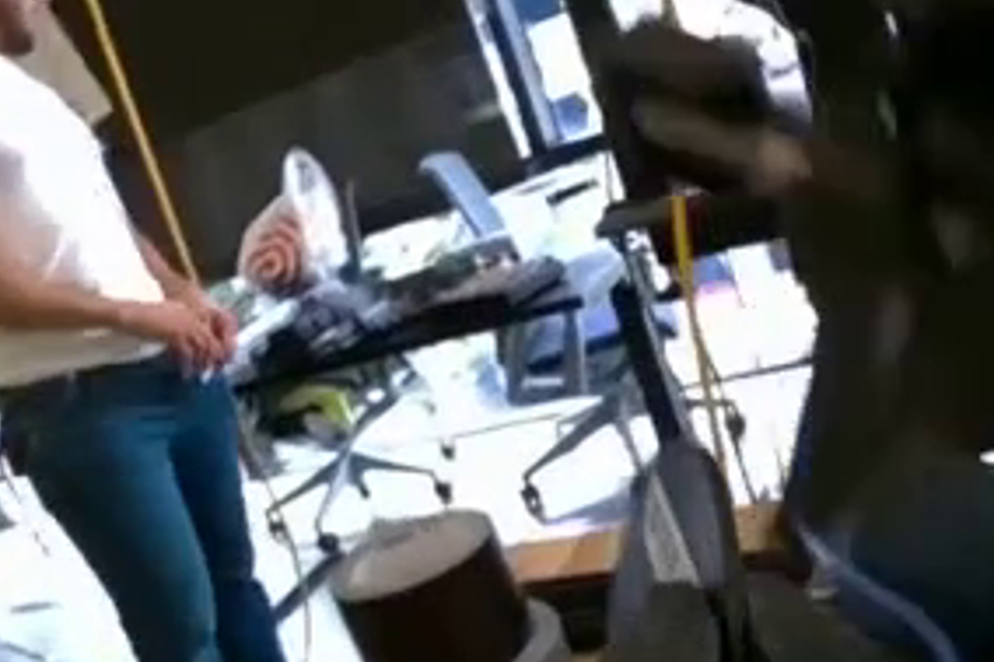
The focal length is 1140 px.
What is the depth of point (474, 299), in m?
2.162
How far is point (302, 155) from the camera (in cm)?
356.1
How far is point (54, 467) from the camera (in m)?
1.874
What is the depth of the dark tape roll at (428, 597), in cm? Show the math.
Real size ≈ 9.7 cm
Edges: (354, 637), (509, 572)
Size in pixels = √((509 - 354)² + (637 - 572)²) = 168 px
Depth = focal length · real size / size in pixels = 1140 · 9.7 / 168 = 65.8 cm
